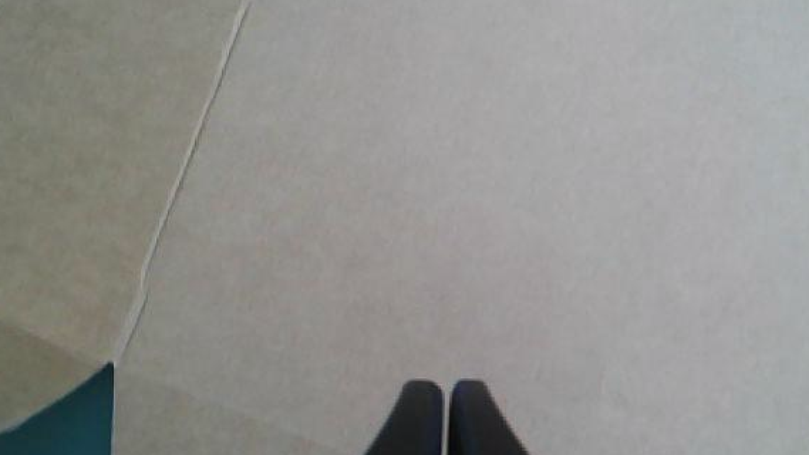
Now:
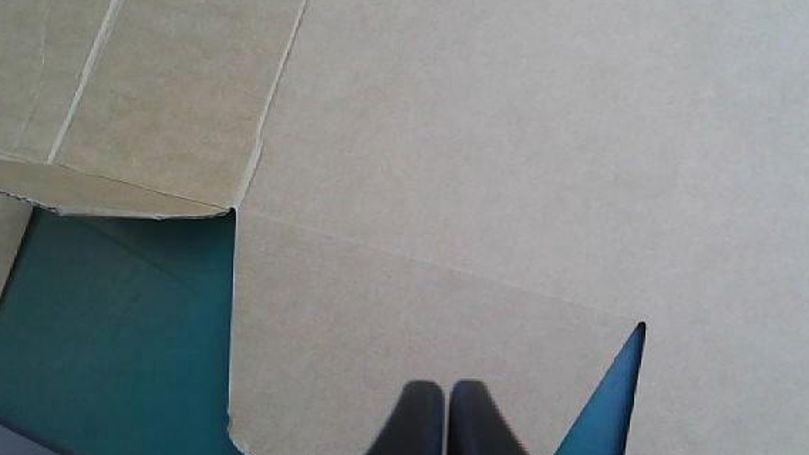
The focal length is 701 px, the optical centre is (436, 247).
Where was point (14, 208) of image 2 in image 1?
out of view
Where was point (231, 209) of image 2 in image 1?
[108, 364]
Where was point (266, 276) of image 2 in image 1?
[150, 440]
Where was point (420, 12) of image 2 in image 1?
[341, 150]
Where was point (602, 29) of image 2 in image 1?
[544, 204]
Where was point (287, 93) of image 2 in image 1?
[179, 228]
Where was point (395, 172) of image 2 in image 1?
[301, 339]
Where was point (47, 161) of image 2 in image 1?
out of view
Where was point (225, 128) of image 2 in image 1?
[103, 262]
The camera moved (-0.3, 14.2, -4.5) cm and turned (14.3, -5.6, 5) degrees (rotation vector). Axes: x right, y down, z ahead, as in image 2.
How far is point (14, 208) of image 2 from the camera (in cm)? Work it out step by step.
In image 1: out of view, so can't triangulate
Depth ≈ 33.3 cm
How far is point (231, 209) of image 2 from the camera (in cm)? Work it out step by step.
In image 1: (108, 364)
Lens distortion: small
Without the rotation = (108, 364) rotated by (-14.3, 5.6, -5) degrees = (185, 574)
Disparity in y = 574 - 209 = 365 px
Pixels from centre = 574 - 247 = 327 px
Depth = (focal length · move down - pixels from centre · move ahead) / disparity = (701 · 14.2 - 327 · (-4.5)) / 365 = (9954.2 - (-1471.5)) / 365 = 11425.7 / 365 = 31.3 cm
